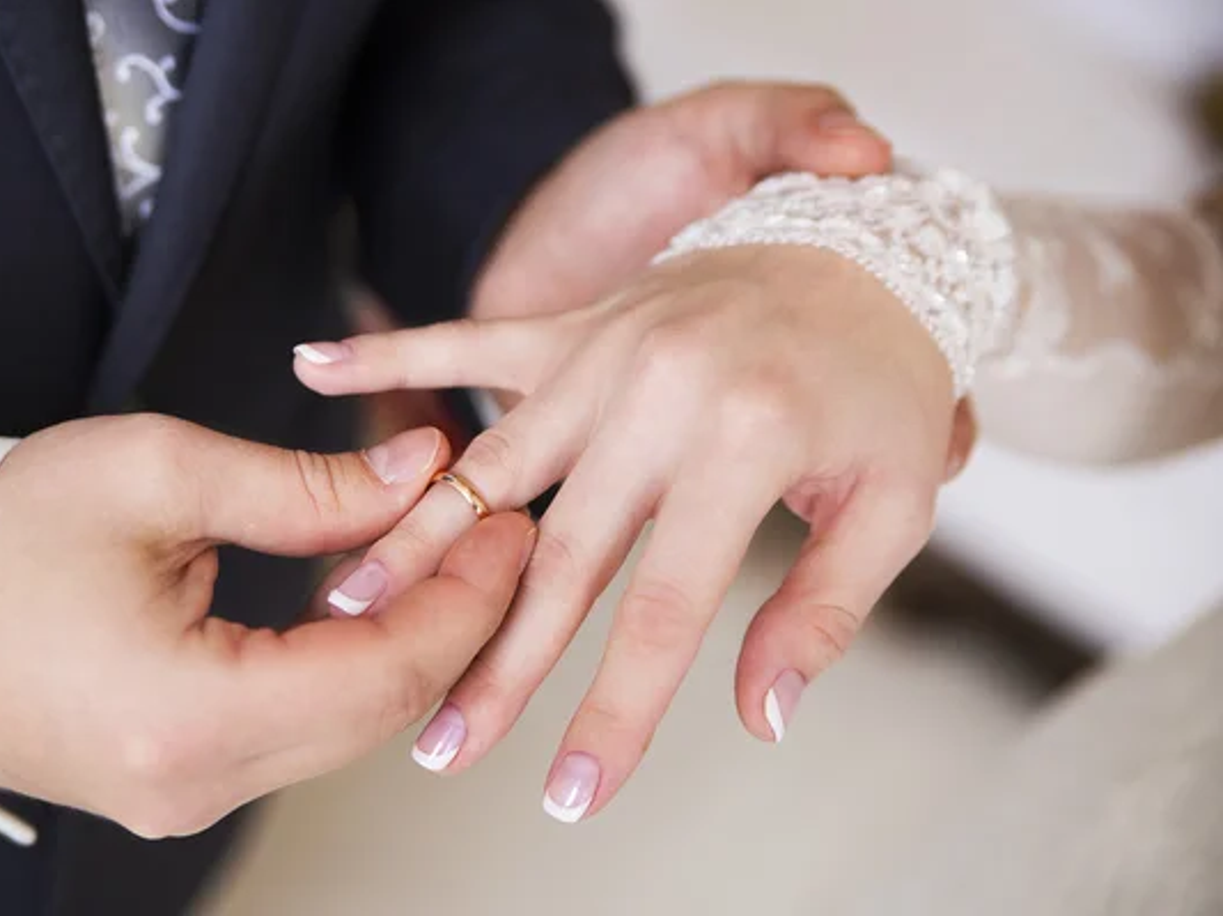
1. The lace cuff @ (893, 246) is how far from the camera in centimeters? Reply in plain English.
The lace cuff @ (893, 246) sits about 47.3 centimetres away.
